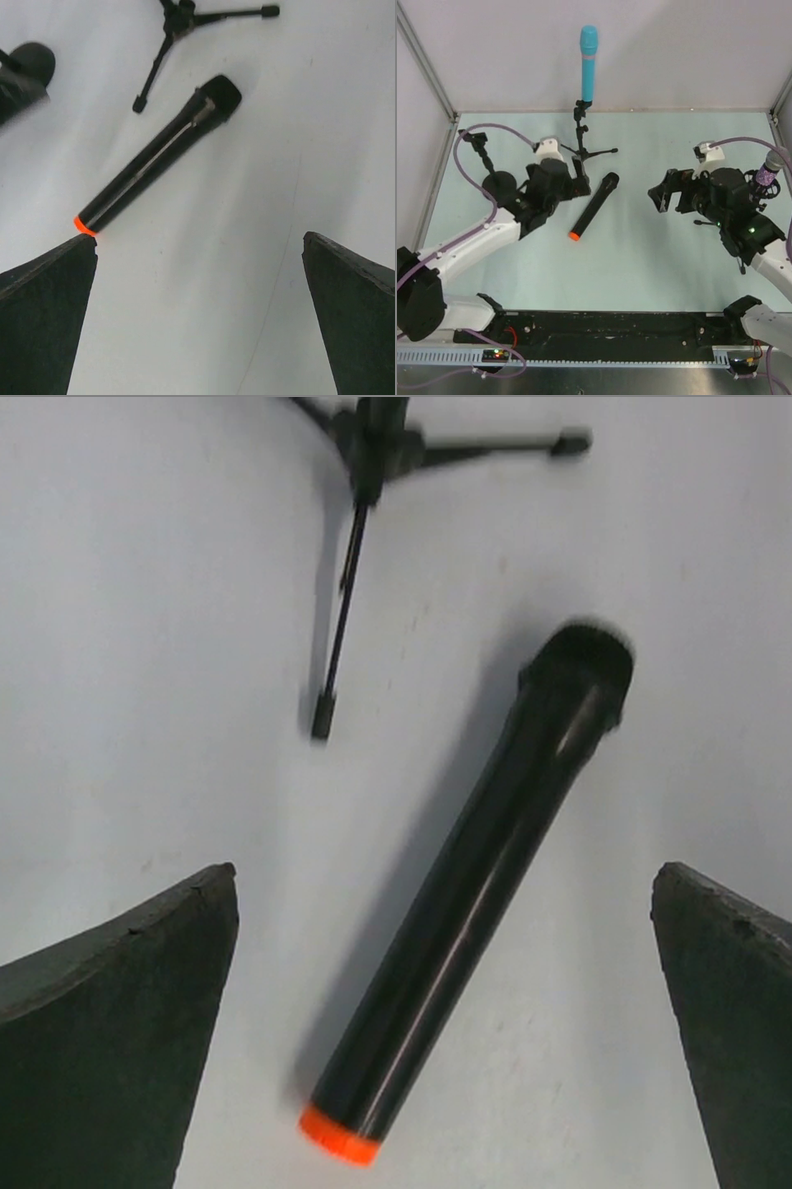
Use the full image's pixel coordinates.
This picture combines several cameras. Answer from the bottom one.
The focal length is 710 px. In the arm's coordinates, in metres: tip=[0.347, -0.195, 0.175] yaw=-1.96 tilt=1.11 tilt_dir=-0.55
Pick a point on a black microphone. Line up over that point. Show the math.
Black microphone: at (474, 891)
Where the gripper would land: (337, 916)
Offset right in the picture: about 0.050 m
Offset up in the picture: about 0.008 m
Picture right, in the arm's axes = (cos(yaw), sin(yaw)) = (cos(-1.96), sin(-1.96)) = (-0.379, -0.925)
Picture up, in the arm's axes = (-sin(yaw), cos(yaw)) = (0.925, -0.379)
Move = offset right * picture right + offset up * picture up = 0.050 * (-0.379, -0.925) + 0.008 * (0.925, -0.379) = (-0.012, -0.049) m
Target = tip + move = (0.347, -0.195) + (-0.012, -0.049) = (0.335, -0.244) m
Distance to move = sqrt((-0.012)^2 + (-0.049)^2) = 0.050 m
Lined up before the move (within 0.02 m)? 0.050 >= 0.02, so no
